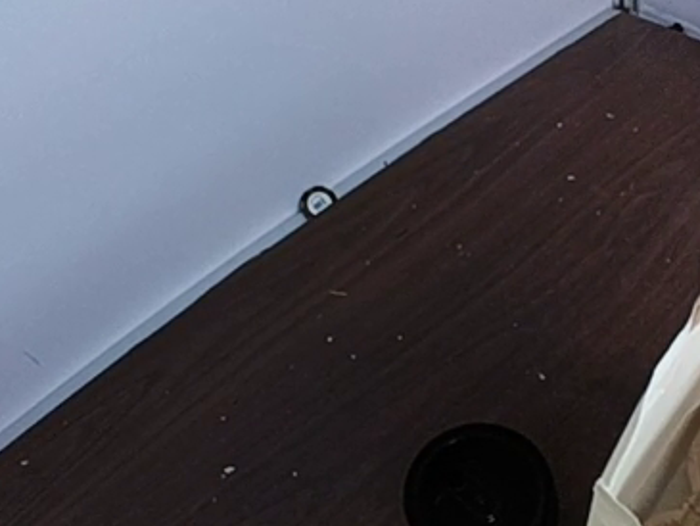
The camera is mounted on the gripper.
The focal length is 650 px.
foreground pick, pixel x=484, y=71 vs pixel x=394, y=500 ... pixel x=394, y=500
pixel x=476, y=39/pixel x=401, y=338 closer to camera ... pixel x=401, y=338
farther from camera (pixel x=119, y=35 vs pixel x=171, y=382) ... pixel x=171, y=382
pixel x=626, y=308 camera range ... 48.9 centimetres
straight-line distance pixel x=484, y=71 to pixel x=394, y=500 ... 51.8 centimetres
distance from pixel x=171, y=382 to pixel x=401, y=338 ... 20.8 centimetres
